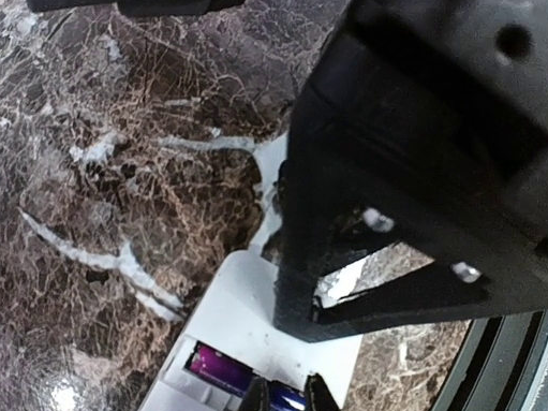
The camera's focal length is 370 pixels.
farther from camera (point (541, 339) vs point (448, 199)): point (541, 339)
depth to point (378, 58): 1.6 inches
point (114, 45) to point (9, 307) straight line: 4.5 inches
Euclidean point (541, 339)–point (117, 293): 7.8 inches
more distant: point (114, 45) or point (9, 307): point (114, 45)
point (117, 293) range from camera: 4.6 inches
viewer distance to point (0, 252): 4.4 inches
